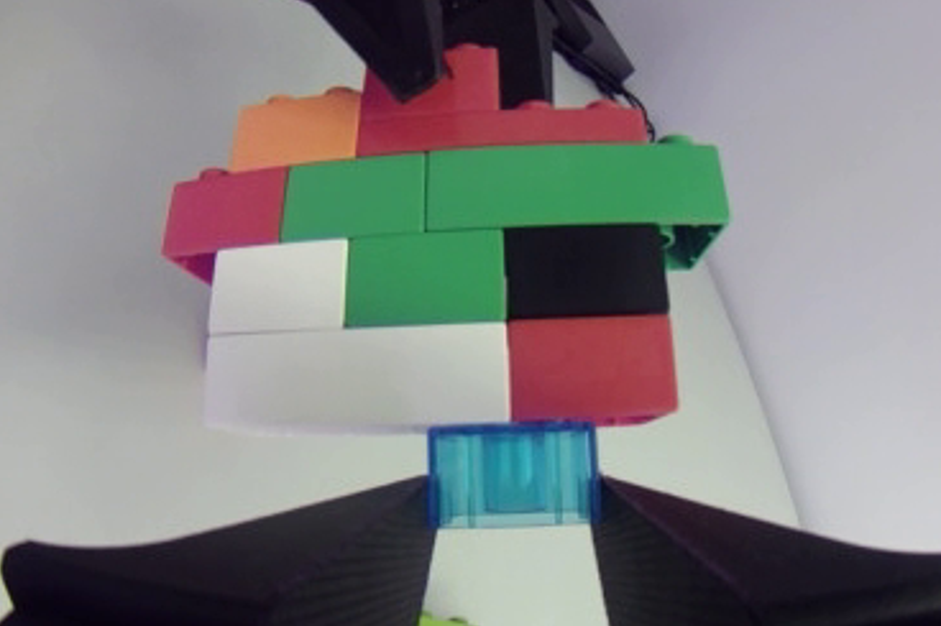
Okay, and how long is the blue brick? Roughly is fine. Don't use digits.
Three centimetres.
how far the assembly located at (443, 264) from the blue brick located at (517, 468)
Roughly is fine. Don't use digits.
Four centimetres.
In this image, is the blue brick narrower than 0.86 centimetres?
No.
